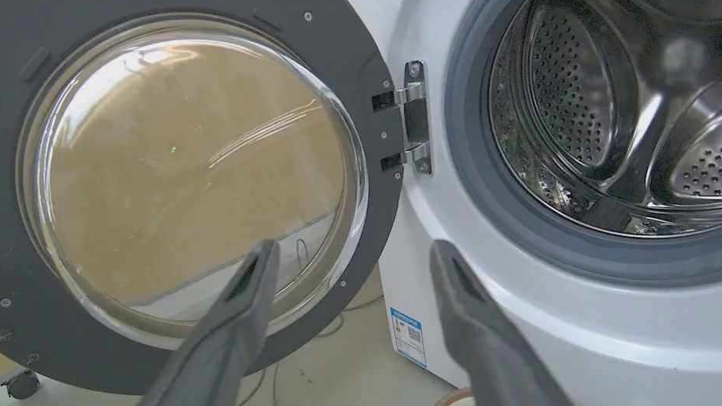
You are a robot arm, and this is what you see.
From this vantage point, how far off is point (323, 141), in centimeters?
Depth: 38.5 cm.
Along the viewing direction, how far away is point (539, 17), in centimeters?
Maybe 70.5 cm.
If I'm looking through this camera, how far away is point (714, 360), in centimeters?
Somewhere near 33.4 cm.
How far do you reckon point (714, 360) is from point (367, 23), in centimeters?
Around 50.0 cm.
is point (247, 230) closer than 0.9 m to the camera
yes
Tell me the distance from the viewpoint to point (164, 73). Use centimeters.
Close to 31.2 cm.
